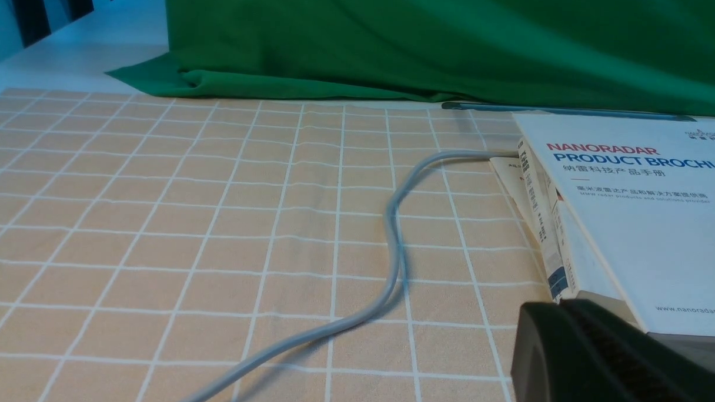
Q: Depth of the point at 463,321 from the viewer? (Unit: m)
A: 0.318 m.
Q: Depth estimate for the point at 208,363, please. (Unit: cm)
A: 28.1 cm.
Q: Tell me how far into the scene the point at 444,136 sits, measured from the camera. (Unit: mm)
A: 527 mm.
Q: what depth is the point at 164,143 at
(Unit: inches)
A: 19.0 in.
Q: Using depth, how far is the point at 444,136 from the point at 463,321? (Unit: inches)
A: 9.9 in.
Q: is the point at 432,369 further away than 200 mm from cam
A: Yes.
